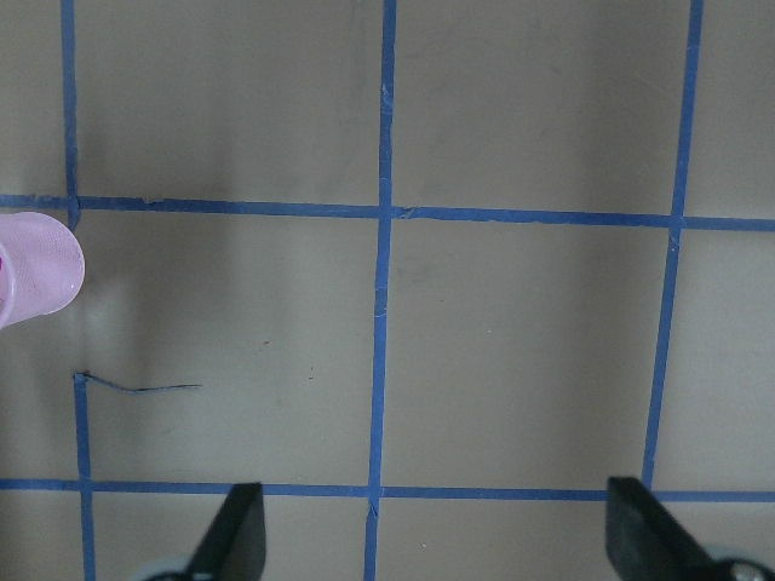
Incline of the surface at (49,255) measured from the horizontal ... 88 degrees
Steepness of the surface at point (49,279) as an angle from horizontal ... 87 degrees
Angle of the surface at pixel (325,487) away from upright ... 90 degrees
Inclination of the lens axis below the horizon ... 81 degrees
